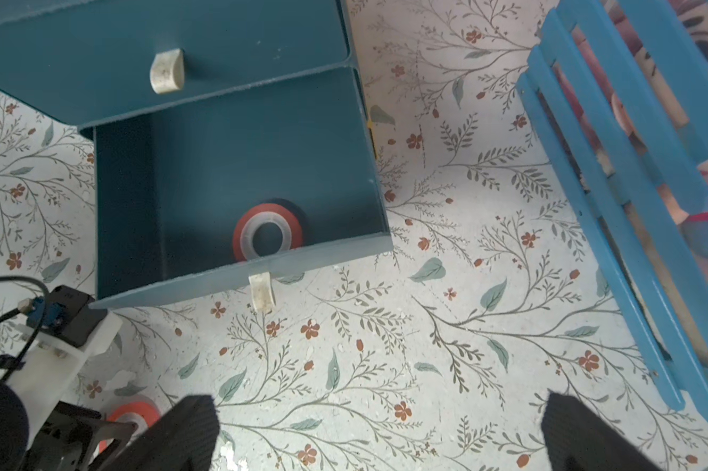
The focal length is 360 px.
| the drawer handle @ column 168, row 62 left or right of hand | left |
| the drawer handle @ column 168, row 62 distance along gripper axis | 13.4 cm |
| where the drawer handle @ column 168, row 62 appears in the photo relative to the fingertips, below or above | above |
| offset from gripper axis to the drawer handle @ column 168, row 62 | left 11.0 cm / up 7.1 cm |
